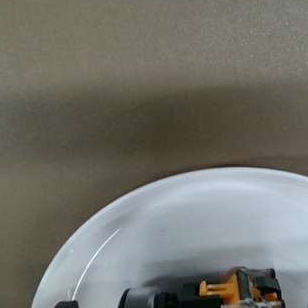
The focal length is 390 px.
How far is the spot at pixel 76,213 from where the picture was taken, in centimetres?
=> 18 centimetres or so.
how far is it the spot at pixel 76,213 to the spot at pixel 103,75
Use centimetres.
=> Estimated: 6 centimetres.
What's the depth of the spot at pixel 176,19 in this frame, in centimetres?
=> It's 15 centimetres away.
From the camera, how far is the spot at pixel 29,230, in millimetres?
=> 184 millimetres, roughly.
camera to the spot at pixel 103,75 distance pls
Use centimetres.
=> Approximately 16 centimetres.
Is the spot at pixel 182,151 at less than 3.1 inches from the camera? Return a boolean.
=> false
